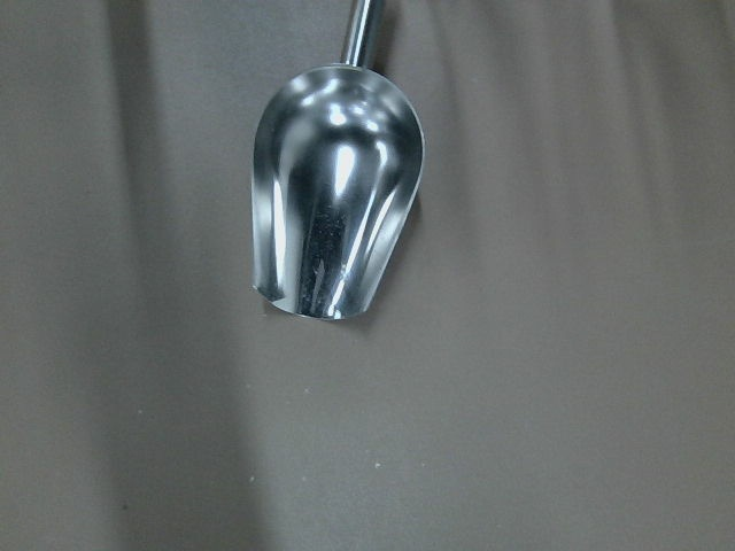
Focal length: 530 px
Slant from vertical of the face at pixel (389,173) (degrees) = 72
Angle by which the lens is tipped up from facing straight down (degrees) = 4
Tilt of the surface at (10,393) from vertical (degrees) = 90
